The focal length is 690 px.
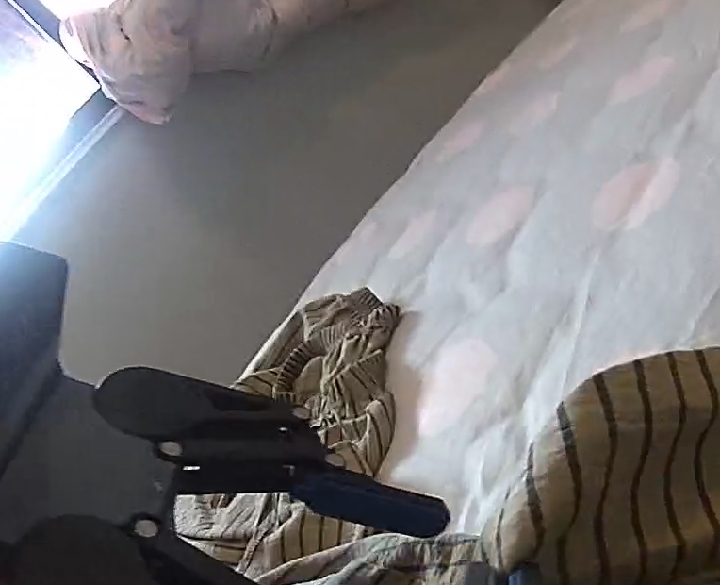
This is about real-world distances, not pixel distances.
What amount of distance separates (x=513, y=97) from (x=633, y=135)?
0.321m

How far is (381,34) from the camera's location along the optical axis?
1.798 meters

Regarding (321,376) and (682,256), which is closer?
(682,256)

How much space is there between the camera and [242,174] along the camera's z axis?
5.403ft

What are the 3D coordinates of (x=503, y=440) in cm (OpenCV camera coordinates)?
(7.8, 8.0, 37.1)

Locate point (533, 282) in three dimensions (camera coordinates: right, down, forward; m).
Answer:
(0.116, -0.008, 0.464)

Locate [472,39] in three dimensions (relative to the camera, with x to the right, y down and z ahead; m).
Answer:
(0.289, -0.726, 1.900)

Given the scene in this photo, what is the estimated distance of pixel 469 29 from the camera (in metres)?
1.898

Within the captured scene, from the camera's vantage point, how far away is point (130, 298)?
153.0cm

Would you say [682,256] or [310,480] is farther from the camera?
[682,256]

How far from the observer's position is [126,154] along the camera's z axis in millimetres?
1550

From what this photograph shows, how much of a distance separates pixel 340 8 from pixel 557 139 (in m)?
1.236

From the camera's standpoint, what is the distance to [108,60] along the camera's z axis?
140.0cm

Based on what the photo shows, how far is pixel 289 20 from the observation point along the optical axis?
1.580m

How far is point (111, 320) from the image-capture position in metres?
1.510

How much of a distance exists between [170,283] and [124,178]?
265 mm

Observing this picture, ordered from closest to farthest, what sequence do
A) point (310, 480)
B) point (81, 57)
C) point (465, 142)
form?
point (310, 480) → point (465, 142) → point (81, 57)

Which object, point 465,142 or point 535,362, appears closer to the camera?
point 535,362

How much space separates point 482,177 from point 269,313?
3.423 feet

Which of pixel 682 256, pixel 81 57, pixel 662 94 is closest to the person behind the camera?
pixel 682 256

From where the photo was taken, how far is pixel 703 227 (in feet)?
1.204

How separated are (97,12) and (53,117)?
299mm

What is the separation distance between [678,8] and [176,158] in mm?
1203
